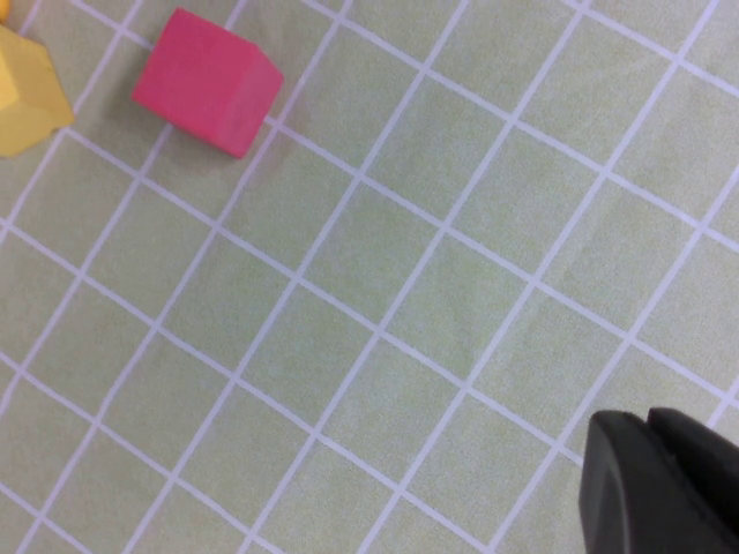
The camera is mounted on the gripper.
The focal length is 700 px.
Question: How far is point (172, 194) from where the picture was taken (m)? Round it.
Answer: 0.29

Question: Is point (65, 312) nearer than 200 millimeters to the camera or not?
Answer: No

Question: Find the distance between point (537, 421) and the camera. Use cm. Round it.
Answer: 26

